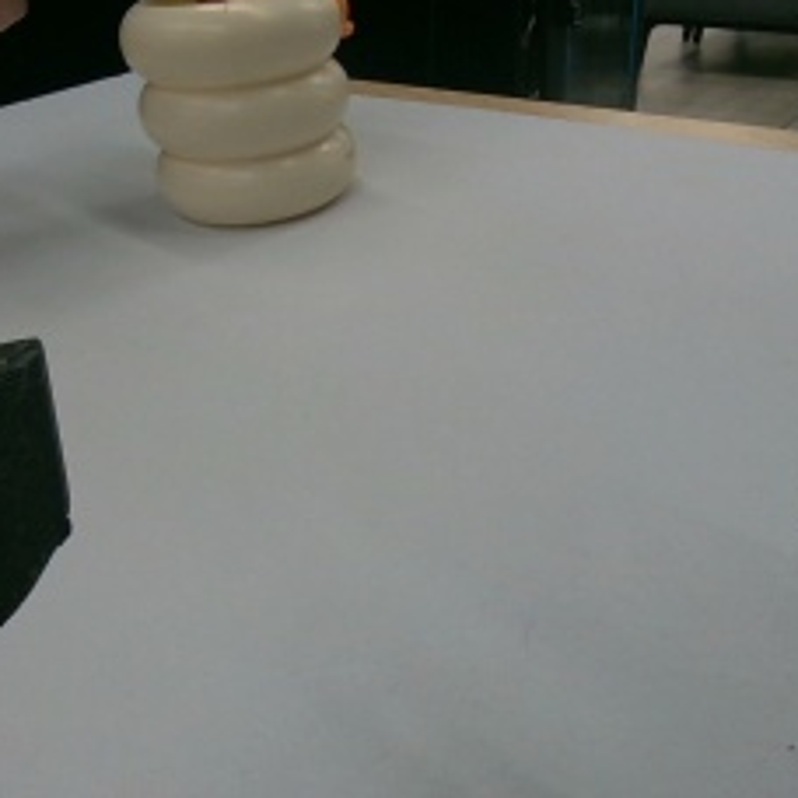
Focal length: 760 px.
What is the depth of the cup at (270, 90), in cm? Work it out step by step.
Real size ≈ 9.6 cm
Edges: (143, 94), (349, 88)
Apparent size = √((349 - 143)² + (94 - 88)²) = 206 px
Depth = focal length · real size / apparent size = 760 · 9.6 / 206 = 35.4 cm
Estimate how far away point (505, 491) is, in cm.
20.3
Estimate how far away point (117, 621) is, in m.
0.179
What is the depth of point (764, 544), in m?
0.179
